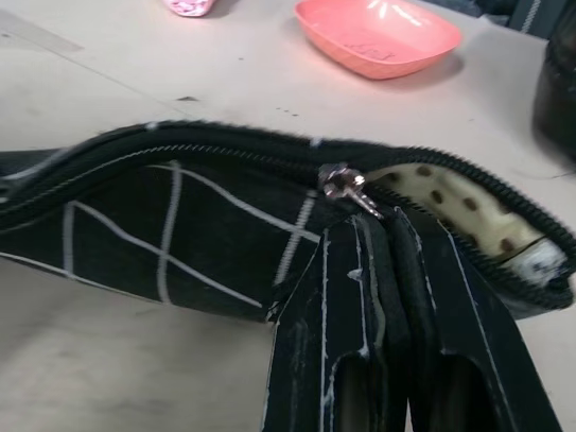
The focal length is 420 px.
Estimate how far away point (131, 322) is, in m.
0.18
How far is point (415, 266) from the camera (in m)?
0.07
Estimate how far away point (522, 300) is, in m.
0.10
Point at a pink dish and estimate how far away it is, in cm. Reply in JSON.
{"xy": [380, 36], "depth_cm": 41.1}
